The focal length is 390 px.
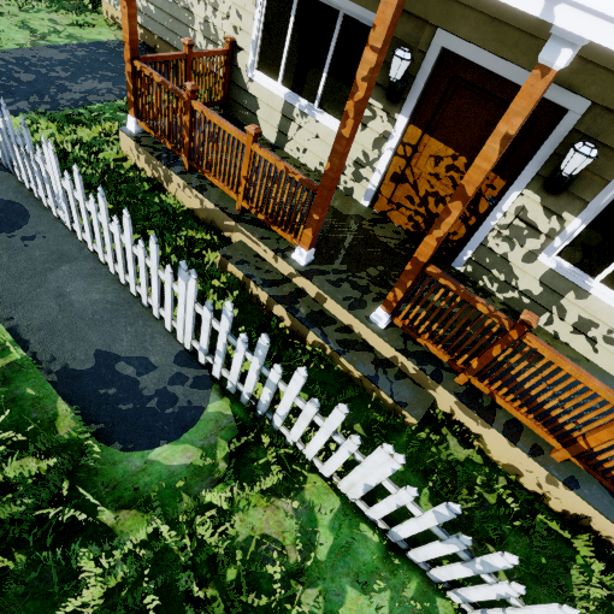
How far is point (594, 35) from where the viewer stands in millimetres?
2263

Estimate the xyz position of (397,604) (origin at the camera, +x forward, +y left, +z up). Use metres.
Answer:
(3.01, -0.71, -2.36)

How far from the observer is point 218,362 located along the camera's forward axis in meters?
3.78

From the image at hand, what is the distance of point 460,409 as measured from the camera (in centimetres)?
405

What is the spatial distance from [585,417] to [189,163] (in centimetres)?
526

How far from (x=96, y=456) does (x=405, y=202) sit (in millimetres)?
4874

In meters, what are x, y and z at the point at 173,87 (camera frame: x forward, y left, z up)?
(4.73, 1.64, 2.68)

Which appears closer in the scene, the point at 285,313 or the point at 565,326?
the point at 285,313

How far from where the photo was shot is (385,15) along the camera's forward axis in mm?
2945

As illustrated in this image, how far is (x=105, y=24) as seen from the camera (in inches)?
344

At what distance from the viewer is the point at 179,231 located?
5.05 meters

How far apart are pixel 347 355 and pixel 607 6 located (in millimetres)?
3147

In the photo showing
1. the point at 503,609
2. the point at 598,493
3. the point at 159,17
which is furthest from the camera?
the point at 159,17

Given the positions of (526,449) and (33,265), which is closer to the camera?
(526,449)

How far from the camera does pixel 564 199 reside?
4397 millimetres

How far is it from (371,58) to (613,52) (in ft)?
7.54

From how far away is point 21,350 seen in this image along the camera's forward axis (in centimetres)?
355

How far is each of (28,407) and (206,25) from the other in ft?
24.3

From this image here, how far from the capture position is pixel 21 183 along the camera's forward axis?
4.95 meters

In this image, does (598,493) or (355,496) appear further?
(598,493)

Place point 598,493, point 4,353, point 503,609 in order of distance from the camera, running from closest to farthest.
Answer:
point 503,609
point 4,353
point 598,493

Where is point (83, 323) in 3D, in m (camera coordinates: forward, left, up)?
(3.92, 2.36, -0.18)

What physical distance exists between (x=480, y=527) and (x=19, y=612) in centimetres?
373
